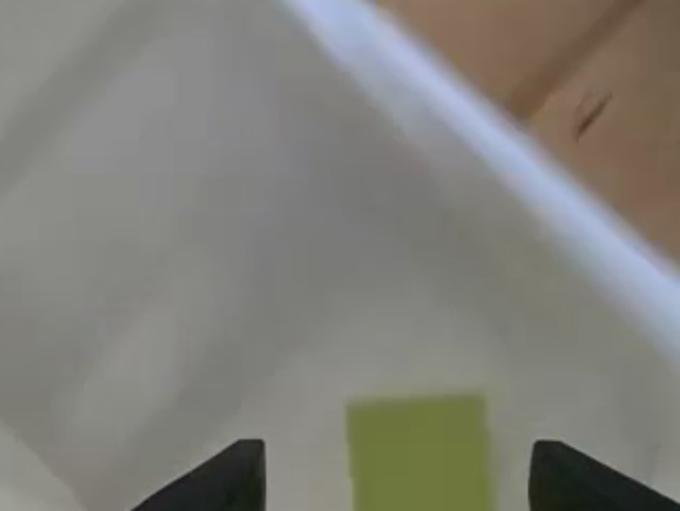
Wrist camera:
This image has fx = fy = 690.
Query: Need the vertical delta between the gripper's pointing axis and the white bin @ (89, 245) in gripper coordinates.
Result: Up: 2.1 centimetres
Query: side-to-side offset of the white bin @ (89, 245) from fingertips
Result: Left: 8.0 centimetres
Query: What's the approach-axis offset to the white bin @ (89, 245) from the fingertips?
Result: Approximately 8.6 centimetres
